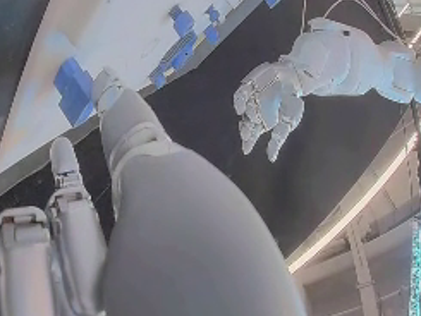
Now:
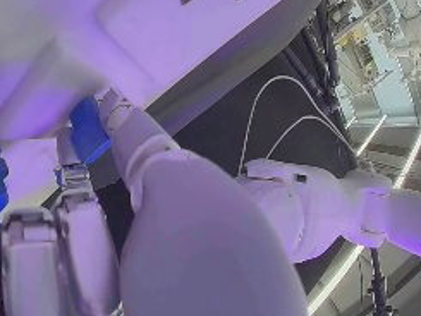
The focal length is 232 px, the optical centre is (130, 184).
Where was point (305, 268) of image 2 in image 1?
[360, 146]
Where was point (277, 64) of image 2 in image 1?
out of view
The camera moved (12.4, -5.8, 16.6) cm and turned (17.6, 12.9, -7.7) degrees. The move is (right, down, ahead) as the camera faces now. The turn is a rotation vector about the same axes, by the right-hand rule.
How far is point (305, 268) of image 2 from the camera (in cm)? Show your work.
In image 1: (360, 146)
Lens distortion: too large to triangulate
Estimated depth ≈ 107.7 cm
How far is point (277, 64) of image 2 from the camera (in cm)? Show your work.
In image 1: out of view, so can't triangulate
Estimated depth ≈ 61.4 cm
